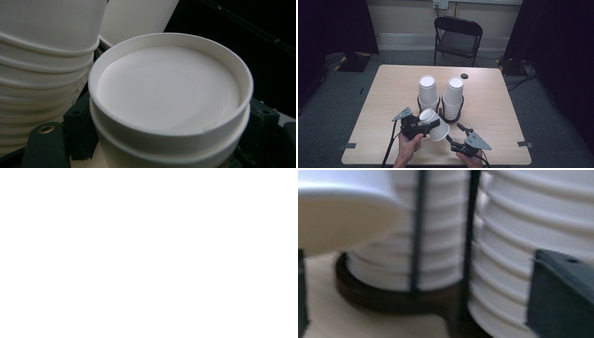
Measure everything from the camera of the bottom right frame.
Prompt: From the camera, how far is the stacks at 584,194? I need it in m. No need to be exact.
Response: About 0.15 metres.

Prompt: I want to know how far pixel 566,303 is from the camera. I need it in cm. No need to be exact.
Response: About 9 centimetres.

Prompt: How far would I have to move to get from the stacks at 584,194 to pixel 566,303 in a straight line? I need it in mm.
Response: About 74 millimetres.

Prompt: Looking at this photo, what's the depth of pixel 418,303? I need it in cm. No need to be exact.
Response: About 23 centimetres.

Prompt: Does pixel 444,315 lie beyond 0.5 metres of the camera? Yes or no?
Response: No.

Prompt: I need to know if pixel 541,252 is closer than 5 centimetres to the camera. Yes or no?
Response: No.

